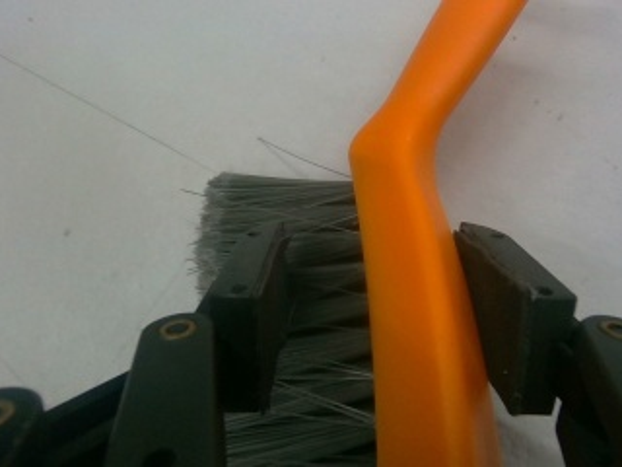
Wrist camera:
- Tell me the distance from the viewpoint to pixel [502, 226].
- 12.3 cm
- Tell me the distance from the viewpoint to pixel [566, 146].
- 12.7 cm
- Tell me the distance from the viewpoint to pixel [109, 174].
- 16.8 cm
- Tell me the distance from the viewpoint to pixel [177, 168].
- 16.1 cm
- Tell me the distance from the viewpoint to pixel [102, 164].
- 17.1 cm
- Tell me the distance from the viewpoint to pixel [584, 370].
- 6.1 cm
